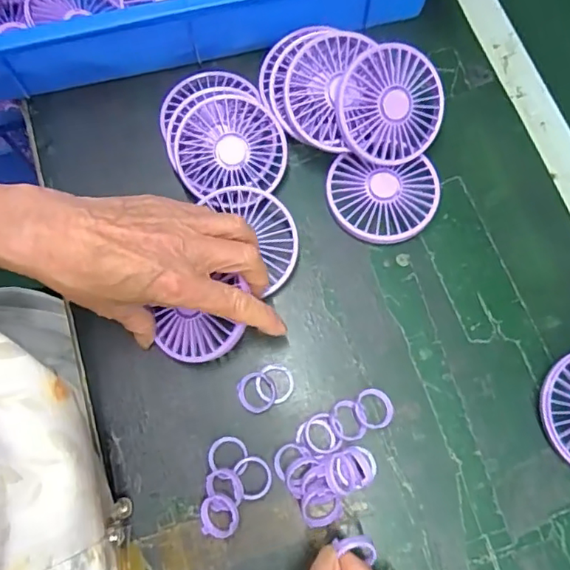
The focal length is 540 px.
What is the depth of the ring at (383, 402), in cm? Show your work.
Edge pixels: (373, 388), (373, 429)
Actual size: about 3.0 cm
Size in pixels = 429 - 388 = 41 px
Distance = focal length * actual size / size in pixels = 540 * 3.0 / 41 = 39.5 cm
